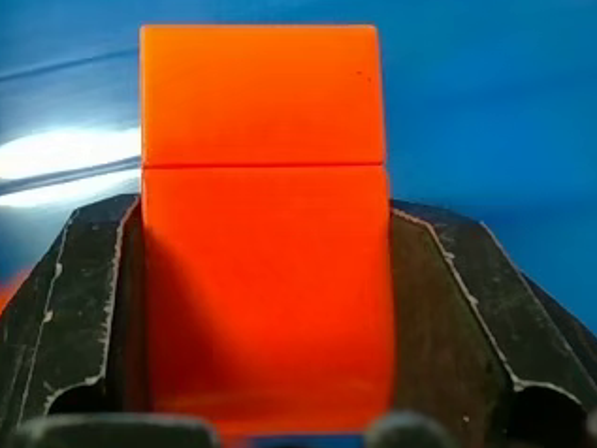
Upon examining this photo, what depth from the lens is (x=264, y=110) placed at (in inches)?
3.79

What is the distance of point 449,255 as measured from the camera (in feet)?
0.259

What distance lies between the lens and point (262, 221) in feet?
0.309

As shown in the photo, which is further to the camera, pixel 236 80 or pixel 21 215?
pixel 21 215

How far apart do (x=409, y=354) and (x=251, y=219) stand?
0.98 inches

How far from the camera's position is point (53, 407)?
59 millimetres

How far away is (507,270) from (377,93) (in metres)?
0.033

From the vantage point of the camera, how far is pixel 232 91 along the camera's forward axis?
0.096 m

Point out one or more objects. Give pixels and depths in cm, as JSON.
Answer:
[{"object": "orange brick", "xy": [262, 219], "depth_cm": 9.4}]

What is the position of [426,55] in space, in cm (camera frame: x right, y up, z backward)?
(2.6, 3.5, -15.6)

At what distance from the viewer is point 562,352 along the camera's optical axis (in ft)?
0.228

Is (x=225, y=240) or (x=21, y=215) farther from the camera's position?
(x=21, y=215)

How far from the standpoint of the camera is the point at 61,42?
158mm

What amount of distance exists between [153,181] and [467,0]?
94 mm

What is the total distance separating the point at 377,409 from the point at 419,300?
0.055 feet

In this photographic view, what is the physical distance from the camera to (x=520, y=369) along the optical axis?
67 mm

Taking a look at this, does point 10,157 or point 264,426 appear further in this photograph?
point 10,157

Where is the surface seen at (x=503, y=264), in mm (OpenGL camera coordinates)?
(20, -4, -79)
